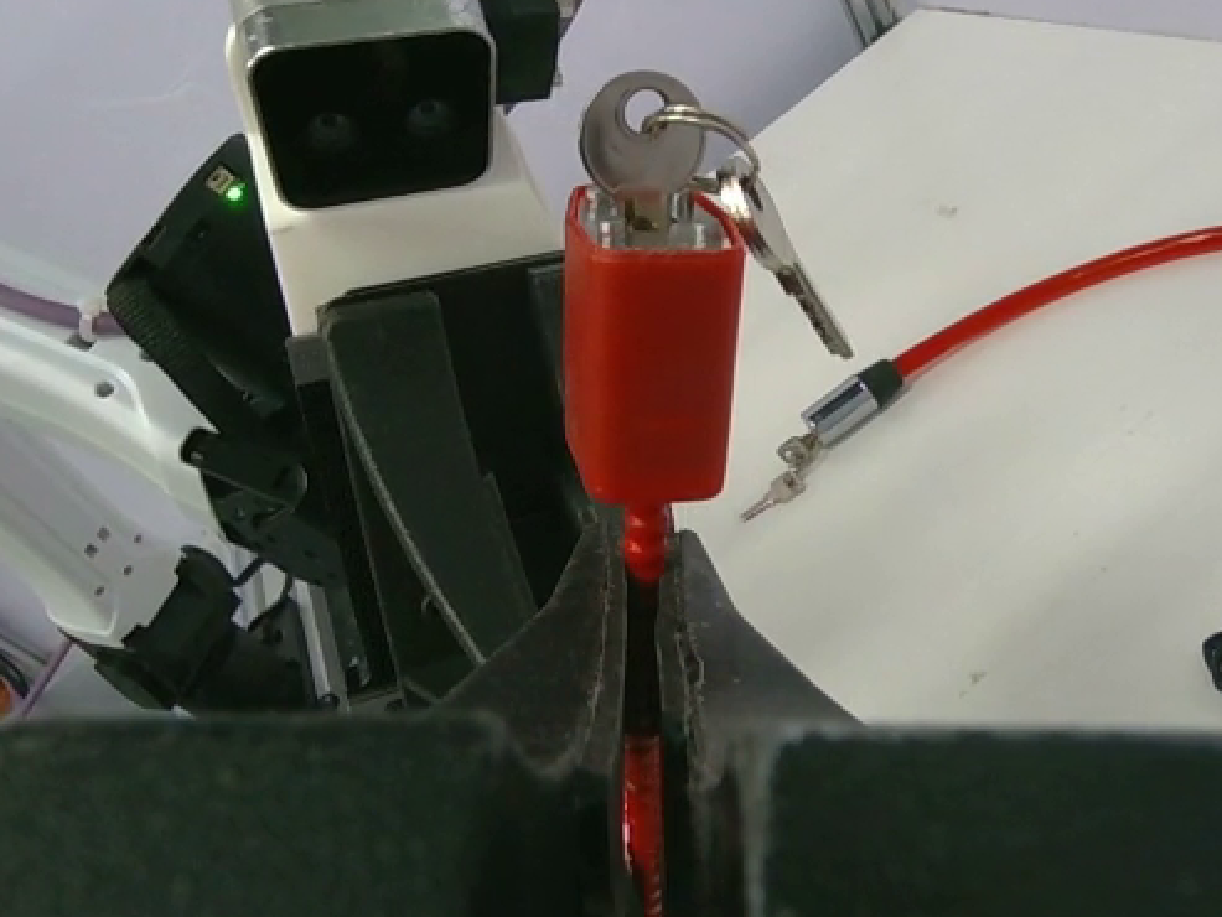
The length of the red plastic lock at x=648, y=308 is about 31 mm.
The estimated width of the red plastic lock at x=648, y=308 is 19 mm.
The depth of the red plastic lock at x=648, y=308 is 103 mm.
